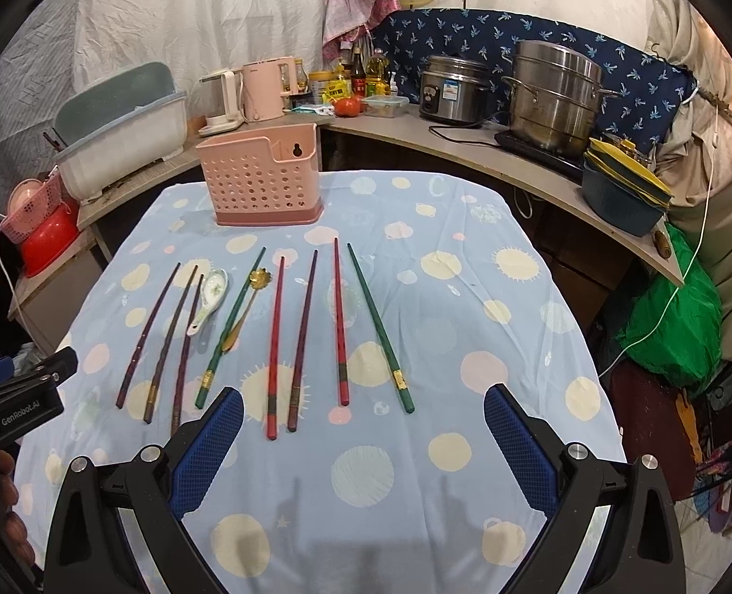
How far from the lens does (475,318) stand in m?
0.303

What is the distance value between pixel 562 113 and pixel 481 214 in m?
0.491

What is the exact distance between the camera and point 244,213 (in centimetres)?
44.5

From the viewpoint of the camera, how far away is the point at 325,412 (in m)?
0.238

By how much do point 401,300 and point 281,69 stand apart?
971 millimetres

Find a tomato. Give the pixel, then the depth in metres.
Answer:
(347,105), 0.913 metres

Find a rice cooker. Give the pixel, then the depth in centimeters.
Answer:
(451, 91), 80.3 centimeters

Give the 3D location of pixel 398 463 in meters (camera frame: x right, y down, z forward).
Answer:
(0.025, 0.128, 0.203)

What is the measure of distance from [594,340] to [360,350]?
37.90 inches

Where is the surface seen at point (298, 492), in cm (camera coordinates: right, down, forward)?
(-5.0, 14.6, 18.5)

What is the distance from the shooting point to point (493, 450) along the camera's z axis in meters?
0.204

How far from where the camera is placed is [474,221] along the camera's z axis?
0.435 metres

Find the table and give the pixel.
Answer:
(482, 293)

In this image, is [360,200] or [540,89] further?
[540,89]

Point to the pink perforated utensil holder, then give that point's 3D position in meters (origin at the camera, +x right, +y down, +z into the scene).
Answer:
[261,181], at (-0.156, -0.173, 0.404)

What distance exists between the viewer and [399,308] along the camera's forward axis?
0.318 metres

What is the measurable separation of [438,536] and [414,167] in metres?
0.906

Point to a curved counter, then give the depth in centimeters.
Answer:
(531, 167), 65.2 centimeters

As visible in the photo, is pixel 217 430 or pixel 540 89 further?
pixel 540 89

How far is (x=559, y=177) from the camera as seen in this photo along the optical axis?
628mm

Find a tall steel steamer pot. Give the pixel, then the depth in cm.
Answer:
(554,97), 52.6 cm

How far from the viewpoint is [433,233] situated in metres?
0.420
